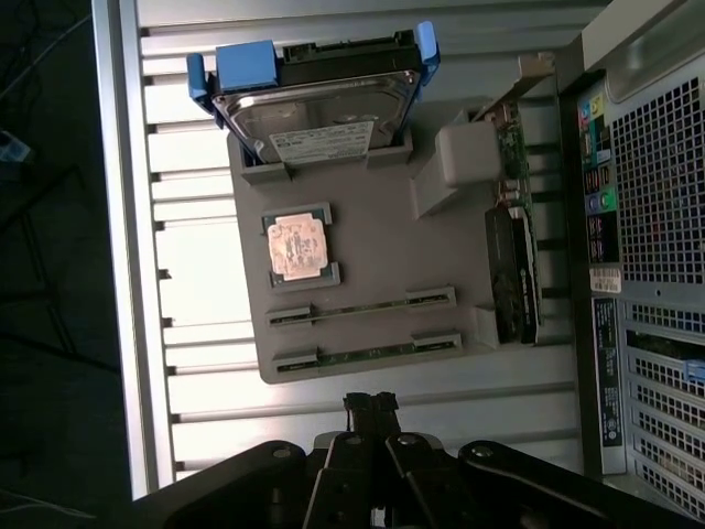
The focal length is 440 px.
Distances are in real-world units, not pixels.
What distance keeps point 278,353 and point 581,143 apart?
0.291 metres

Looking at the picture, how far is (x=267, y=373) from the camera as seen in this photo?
0.350m

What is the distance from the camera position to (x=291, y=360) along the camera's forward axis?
1.070ft

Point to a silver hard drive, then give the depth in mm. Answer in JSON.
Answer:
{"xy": [320, 104], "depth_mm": 216}

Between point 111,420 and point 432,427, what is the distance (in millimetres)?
1110

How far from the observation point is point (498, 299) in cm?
31.6

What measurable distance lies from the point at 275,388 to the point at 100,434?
1074 mm

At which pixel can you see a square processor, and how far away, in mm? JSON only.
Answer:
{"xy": [296, 245], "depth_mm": 334}

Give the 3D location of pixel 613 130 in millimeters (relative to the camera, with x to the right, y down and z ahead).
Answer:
(182, -97, 298)

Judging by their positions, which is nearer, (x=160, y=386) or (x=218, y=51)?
(x=218, y=51)

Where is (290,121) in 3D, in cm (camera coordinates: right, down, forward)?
(-3.3, -8.0, 23.3)

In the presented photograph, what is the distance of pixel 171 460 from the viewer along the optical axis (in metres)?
0.355

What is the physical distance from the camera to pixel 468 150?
21.2 cm

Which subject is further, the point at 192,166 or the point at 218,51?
the point at 192,166

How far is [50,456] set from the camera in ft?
3.838

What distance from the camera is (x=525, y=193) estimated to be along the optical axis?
0.902ft

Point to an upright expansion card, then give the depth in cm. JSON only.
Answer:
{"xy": [512, 254], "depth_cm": 28.0}

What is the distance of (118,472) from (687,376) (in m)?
1.334

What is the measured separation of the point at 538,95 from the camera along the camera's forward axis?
35.5 cm
